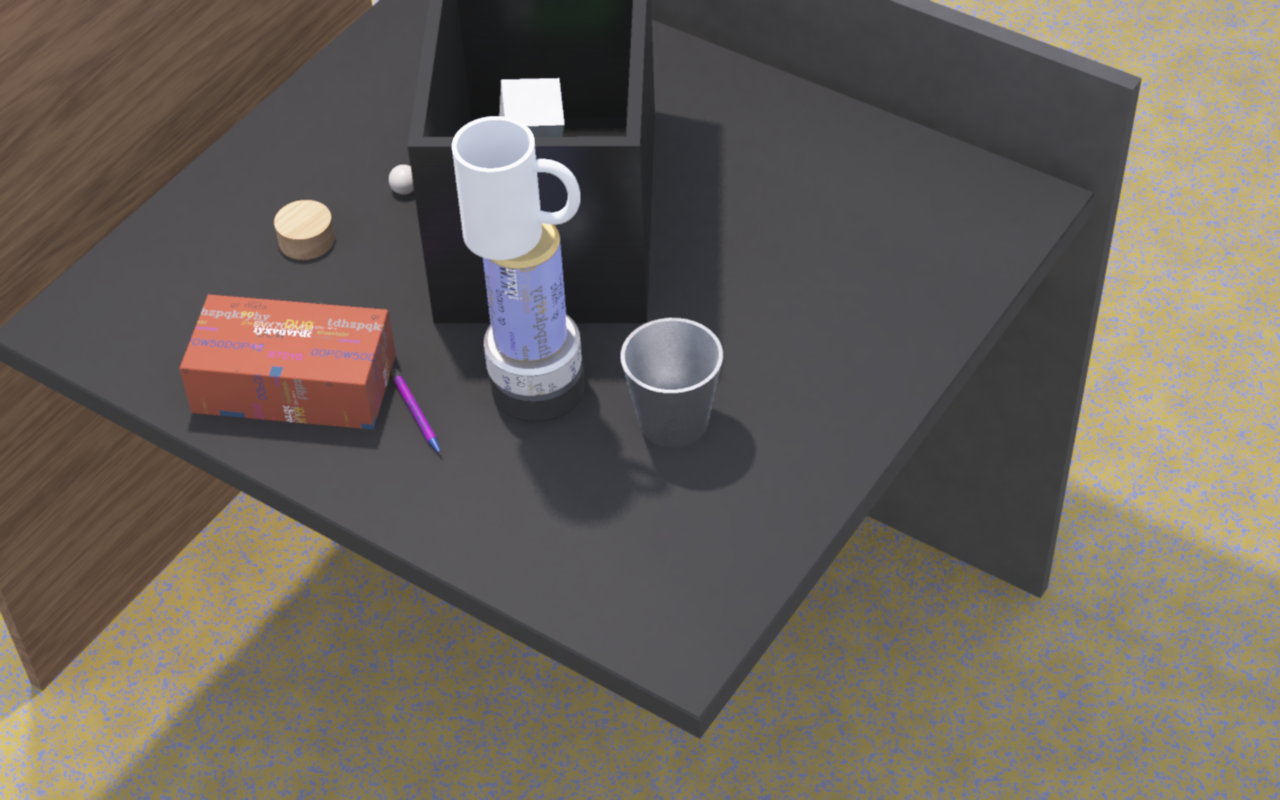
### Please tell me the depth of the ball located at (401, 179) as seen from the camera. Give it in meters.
2.12m.

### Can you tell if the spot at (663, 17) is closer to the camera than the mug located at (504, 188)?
No.

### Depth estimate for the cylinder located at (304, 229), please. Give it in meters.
2.07m.

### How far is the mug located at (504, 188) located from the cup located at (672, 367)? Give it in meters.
0.27m.

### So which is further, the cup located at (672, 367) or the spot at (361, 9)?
The spot at (361, 9).

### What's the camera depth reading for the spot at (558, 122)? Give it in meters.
2.00m.

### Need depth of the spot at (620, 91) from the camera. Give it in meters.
2.18m.

